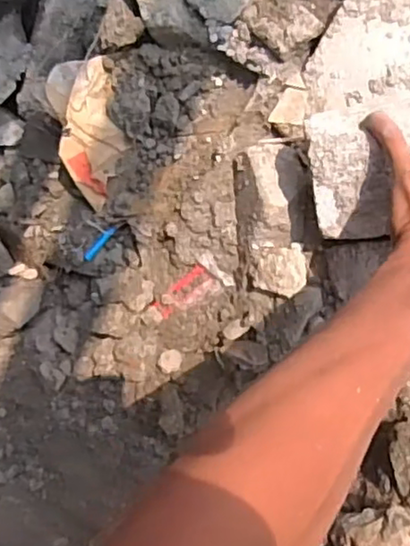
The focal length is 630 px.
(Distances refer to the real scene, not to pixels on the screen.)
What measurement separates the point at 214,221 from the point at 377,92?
185 millimetres

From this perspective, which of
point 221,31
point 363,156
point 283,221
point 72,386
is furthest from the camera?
point 72,386

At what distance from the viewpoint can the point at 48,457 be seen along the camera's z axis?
67.5 centimetres

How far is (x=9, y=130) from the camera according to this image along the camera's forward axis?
726 mm

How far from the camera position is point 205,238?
1.952 feet

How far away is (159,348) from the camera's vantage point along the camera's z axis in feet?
1.971

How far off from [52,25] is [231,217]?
0.279m

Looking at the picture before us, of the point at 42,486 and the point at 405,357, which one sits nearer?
the point at 405,357

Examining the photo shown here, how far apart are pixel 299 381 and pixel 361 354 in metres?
0.038

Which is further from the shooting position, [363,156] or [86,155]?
[86,155]

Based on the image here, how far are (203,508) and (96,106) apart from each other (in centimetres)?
47.7

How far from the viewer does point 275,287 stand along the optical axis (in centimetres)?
54.5

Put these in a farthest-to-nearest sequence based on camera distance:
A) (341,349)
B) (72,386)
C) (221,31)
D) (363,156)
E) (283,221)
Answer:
(72,386), (221,31), (283,221), (363,156), (341,349)

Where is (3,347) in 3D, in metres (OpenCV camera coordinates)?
(-0.230, 0.084, 0.734)

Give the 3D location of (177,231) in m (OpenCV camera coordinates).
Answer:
(-0.026, -0.040, 0.602)

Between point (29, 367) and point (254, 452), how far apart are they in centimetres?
49.3

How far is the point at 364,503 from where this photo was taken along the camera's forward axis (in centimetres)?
55.1

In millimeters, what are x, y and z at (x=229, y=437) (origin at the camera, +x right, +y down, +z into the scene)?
(10, 66, 260)

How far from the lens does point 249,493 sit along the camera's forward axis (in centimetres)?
24.3

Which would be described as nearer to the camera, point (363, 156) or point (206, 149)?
point (363, 156)

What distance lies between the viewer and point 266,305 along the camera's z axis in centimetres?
57.4

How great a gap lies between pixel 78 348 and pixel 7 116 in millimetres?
282

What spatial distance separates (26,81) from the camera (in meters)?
0.702
